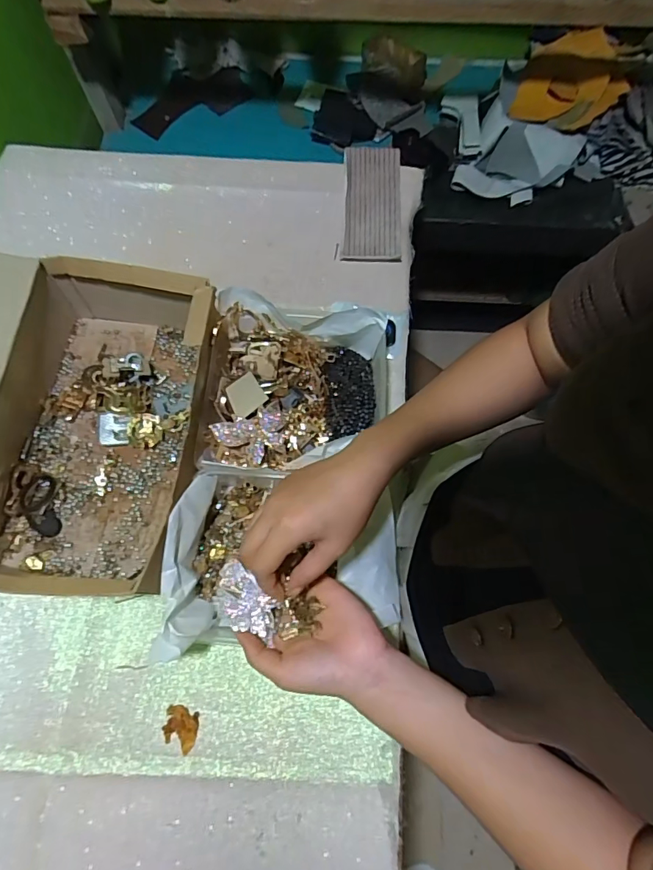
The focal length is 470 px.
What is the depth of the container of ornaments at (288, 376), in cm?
54.1
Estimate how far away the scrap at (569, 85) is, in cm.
79.6
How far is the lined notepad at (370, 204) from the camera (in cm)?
65.7
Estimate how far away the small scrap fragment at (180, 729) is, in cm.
45.8
